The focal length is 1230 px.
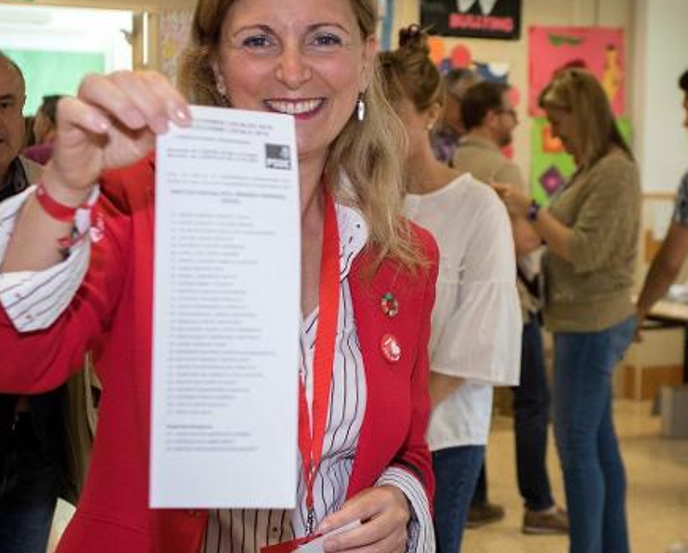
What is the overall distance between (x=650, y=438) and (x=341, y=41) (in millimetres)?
5564

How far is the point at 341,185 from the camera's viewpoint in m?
1.63

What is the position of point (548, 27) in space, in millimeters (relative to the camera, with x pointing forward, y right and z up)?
(7836, 1299, 1581)

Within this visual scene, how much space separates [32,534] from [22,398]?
0.33 meters

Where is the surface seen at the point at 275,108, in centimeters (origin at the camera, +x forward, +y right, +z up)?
(141, -8, 19)

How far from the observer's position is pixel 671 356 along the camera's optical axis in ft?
26.0

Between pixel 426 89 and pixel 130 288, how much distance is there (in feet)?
5.48

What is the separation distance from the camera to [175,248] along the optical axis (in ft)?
3.46

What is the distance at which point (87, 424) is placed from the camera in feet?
7.97

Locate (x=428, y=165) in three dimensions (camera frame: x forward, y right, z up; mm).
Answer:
(2880, 198, 261)

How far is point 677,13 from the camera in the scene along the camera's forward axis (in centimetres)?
804

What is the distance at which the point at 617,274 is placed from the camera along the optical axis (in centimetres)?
387

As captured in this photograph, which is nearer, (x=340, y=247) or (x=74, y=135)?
(x=74, y=135)

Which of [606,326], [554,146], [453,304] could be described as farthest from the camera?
[554,146]

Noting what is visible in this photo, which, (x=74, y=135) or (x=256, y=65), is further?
(x=256, y=65)

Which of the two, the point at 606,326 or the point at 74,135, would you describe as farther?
the point at 606,326

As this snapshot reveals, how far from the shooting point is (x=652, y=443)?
651 centimetres

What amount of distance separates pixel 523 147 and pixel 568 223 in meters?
3.83

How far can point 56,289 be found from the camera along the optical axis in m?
1.12

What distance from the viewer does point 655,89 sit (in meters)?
7.96

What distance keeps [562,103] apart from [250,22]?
8.68 feet

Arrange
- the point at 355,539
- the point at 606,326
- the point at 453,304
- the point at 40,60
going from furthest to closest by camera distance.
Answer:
the point at 40,60 > the point at 606,326 > the point at 453,304 > the point at 355,539

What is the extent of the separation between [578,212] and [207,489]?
3.00 metres
